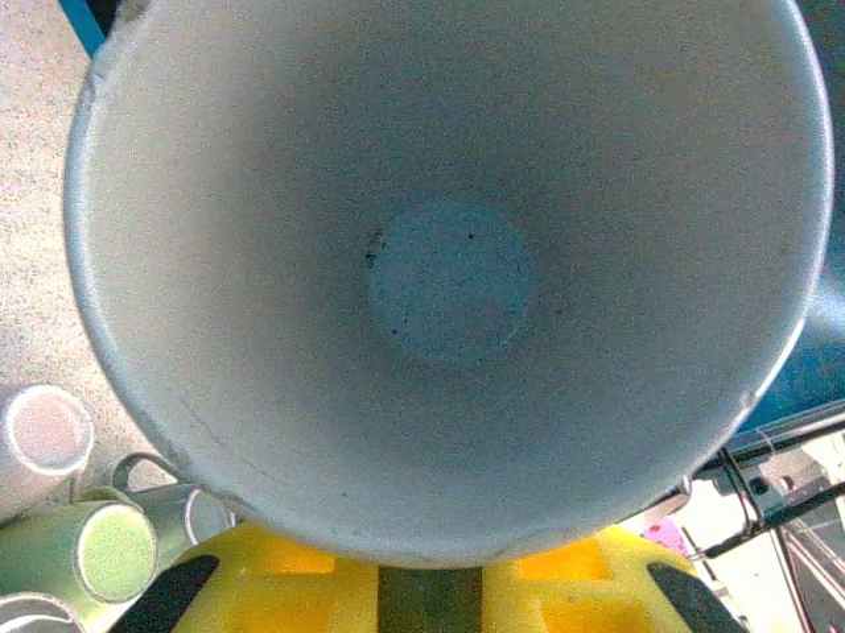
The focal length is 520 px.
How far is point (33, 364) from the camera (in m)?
0.402
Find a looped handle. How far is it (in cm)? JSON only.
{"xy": [127, 464], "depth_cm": 42.0}
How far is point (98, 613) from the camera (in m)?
0.270
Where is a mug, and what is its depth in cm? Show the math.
Position in the image: (45, 425)
Edges: (46, 385), (46, 495)
Span in pixels = 495 - 385 = 110 px
Real span ~ 6.0 cm
Depth = focal length * real span / span in pixels = 520 * 6.0 / 110 = 28.4 cm
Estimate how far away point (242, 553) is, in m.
0.063
